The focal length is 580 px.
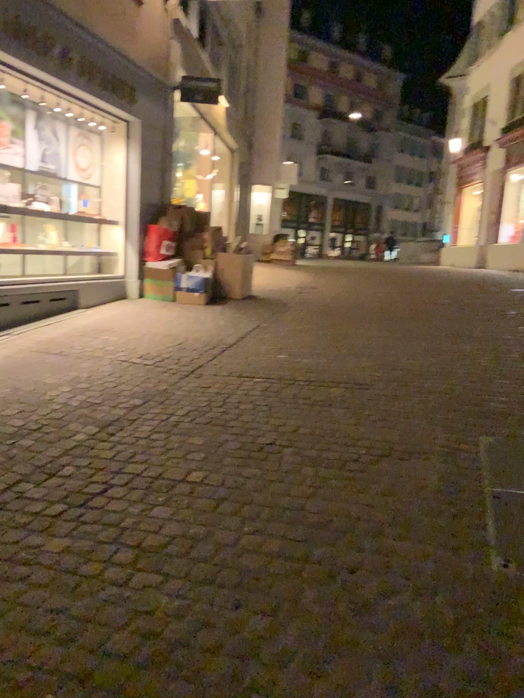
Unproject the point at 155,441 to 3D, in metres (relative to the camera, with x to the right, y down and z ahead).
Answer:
(-0.58, 0.56, 3.21)

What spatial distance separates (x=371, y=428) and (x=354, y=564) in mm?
1328

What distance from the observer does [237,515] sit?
244cm

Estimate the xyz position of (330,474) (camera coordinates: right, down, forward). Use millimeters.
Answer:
(332, 639, 2787)

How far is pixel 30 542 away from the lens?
2.28 metres

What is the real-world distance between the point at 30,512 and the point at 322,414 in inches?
69.6

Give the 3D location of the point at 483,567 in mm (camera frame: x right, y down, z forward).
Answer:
(785, 798, 2053)

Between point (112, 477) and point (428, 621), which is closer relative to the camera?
point (428, 621)

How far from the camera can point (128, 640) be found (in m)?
1.74

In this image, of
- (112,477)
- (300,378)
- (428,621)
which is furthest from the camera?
(300,378)

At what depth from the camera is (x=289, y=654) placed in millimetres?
1673

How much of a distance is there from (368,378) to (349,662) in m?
2.76

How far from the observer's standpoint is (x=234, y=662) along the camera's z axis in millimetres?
1640

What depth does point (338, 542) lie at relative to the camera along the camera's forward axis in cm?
222

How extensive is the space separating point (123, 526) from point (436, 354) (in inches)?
130

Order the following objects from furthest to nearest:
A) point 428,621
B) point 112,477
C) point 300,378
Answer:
1. point 300,378
2. point 112,477
3. point 428,621

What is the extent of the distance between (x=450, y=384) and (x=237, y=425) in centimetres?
163

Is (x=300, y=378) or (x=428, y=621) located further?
(x=300, y=378)

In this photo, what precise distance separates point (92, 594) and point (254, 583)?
21.4 inches

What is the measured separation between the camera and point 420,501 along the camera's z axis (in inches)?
98.7

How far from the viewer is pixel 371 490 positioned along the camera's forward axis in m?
2.61

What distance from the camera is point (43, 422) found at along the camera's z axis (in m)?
3.46
